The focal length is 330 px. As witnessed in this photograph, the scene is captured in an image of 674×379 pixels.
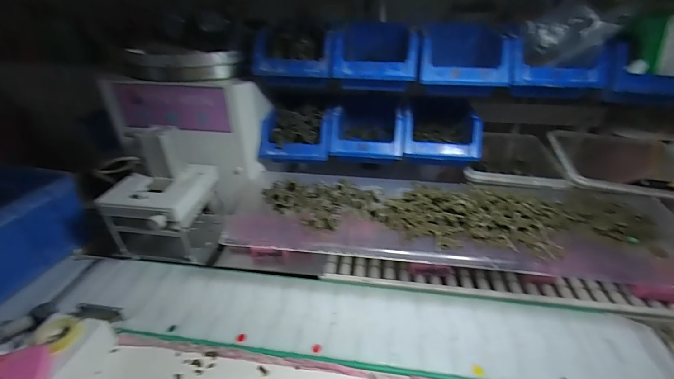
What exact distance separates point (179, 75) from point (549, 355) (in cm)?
68.0

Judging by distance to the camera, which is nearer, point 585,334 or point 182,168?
point 585,334

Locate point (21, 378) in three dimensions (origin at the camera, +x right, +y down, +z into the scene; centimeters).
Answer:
(-30.2, 18.1, 31.3)

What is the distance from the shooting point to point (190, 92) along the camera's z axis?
528 mm

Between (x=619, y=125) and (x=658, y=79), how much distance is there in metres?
0.196

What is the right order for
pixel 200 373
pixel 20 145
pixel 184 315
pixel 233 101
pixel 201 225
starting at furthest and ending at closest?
pixel 20 145 > pixel 201 225 > pixel 233 101 > pixel 184 315 > pixel 200 373

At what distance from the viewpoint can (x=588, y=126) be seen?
0.646 meters

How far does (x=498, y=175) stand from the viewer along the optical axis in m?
0.534

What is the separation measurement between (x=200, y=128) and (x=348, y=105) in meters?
0.292

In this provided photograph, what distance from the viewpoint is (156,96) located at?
0.540 metres

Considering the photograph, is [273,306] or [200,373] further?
[273,306]

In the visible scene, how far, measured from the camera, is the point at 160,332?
419 mm

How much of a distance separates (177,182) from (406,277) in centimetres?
39.3

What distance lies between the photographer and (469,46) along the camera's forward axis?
0.618m

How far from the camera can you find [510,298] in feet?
1.529

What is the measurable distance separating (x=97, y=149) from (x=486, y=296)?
0.818 meters

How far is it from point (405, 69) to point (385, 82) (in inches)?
1.46

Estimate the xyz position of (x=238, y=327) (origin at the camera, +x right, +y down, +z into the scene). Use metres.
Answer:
(-0.128, 0.180, 0.426)

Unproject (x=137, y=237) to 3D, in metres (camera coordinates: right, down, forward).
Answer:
(-0.341, 0.081, 0.558)

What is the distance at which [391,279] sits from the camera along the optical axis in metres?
0.503

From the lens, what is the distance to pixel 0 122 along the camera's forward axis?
897 millimetres

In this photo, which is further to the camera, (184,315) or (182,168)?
(182,168)

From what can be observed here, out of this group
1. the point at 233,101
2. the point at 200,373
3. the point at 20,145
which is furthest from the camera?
the point at 20,145
